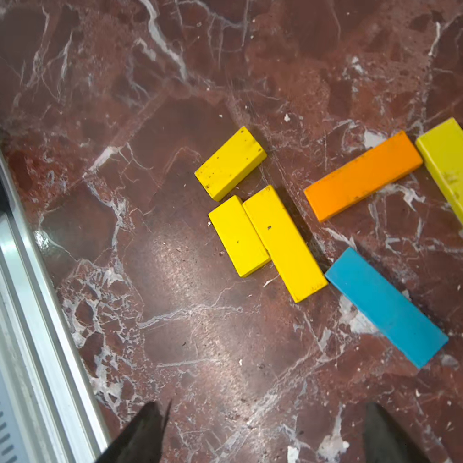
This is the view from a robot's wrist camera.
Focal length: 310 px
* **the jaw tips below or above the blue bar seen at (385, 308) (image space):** Below.
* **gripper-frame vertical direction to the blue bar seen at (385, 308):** Down.
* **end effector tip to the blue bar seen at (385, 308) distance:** 0.16 meters.
